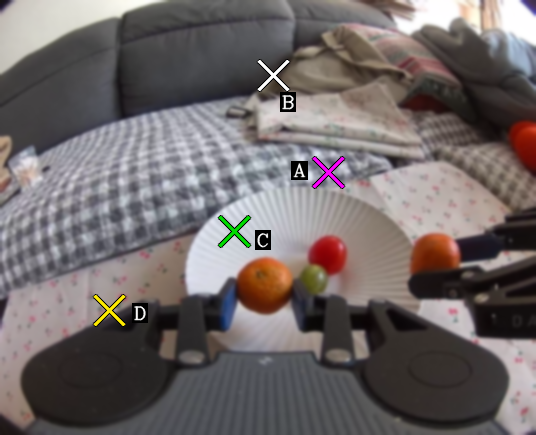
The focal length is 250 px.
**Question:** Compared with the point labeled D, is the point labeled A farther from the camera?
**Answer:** Yes.

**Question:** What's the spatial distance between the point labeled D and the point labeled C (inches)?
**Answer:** Approx. 6.5 inches.

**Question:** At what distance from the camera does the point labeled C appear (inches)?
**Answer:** Approx. 10.1 inches.

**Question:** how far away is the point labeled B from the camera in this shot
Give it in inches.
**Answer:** Approx. 26.2 inches.

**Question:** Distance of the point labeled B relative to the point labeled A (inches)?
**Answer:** Approx. 19.8 inches.

